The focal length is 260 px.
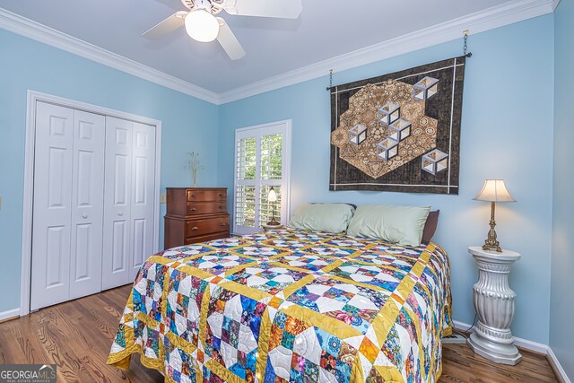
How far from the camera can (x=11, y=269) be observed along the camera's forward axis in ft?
7.69

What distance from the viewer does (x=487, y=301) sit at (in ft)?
6.21

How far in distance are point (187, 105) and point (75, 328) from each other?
290cm

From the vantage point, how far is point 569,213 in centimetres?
165

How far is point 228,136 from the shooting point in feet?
13.5

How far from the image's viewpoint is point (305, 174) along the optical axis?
327 centimetres

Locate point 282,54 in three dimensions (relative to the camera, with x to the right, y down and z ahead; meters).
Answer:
(-0.05, -1.50, 2.88)

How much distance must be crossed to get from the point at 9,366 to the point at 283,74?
11.6 ft

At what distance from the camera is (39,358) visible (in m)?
1.80

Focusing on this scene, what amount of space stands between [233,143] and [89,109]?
5.87 ft

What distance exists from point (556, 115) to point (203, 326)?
269 centimetres

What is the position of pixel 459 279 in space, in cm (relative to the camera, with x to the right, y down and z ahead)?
(151, 77, 230)

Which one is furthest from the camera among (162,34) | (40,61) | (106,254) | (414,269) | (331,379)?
(106,254)

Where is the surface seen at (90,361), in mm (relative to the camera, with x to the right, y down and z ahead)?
(-1331, 1152, 1782)

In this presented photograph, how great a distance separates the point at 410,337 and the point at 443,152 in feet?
6.18

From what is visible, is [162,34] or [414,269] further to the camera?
[162,34]

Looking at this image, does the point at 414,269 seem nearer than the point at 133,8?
Yes

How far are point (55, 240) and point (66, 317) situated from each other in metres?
0.76

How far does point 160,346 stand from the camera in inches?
58.2

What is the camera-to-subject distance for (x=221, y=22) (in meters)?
1.74

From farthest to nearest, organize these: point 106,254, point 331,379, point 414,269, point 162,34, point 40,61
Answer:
point 106,254
point 40,61
point 162,34
point 414,269
point 331,379

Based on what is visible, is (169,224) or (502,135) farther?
(169,224)

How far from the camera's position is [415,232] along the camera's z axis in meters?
2.09
